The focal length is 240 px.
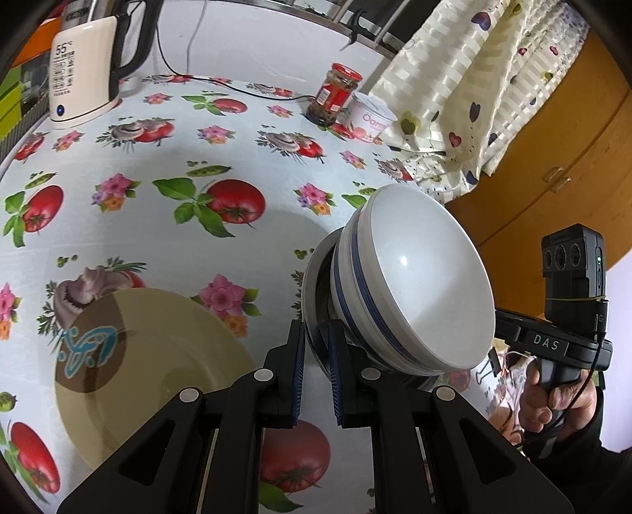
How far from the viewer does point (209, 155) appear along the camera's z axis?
0.264m

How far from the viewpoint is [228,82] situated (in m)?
0.401

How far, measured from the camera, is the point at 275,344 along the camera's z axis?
19.1cm

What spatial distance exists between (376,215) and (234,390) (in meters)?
0.101

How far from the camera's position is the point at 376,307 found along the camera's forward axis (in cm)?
9.4

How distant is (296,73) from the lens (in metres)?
0.520

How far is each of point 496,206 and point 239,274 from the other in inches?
41.61

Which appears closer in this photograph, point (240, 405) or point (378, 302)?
point (240, 405)

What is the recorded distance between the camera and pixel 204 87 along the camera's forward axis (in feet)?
1.166

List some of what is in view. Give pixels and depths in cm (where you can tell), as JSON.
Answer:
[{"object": "shallow steel plate", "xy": [311, 285], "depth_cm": 13.7}, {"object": "beige plate", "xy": [157, 363], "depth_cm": 12.7}, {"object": "yogurt tub", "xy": [371, 118], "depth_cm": 43.3}, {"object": "red-lidded jar", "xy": [336, 94], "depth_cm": 37.6}, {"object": "patterned cloth", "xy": [474, 99], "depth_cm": 45.4}, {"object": "wooden cabinet", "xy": [553, 157]}]

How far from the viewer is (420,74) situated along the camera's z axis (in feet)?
1.542

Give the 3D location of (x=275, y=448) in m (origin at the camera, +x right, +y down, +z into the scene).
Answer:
(-0.030, 0.139, 0.147)

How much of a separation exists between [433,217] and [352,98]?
1.429ft

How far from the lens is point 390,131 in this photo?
618 millimetres

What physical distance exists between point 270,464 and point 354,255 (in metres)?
0.167

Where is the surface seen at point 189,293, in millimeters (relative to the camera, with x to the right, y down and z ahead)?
(-102, 22, 179)

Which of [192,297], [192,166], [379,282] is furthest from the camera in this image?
[192,166]

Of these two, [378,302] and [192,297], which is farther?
[192,297]
